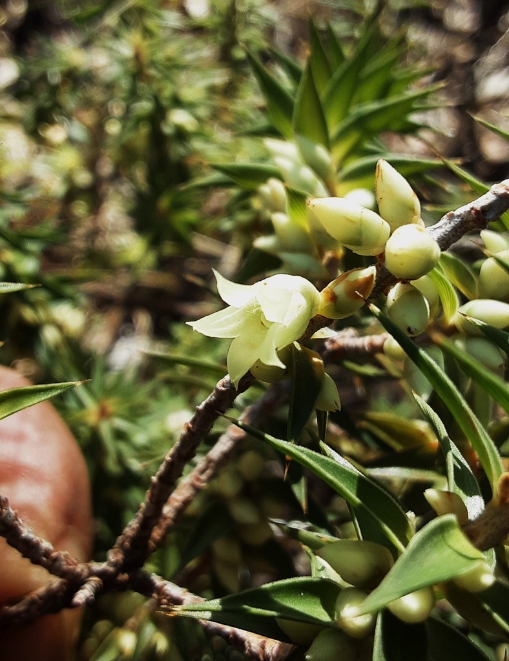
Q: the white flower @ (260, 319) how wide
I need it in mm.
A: 12 mm
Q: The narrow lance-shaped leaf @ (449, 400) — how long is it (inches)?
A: 0.8 in
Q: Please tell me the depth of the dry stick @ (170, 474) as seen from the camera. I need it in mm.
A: 110 mm
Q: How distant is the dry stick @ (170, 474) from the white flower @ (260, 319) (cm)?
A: 2.3 cm
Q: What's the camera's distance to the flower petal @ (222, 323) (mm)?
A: 99 mm
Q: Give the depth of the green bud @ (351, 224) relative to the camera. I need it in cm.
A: 10.2 cm
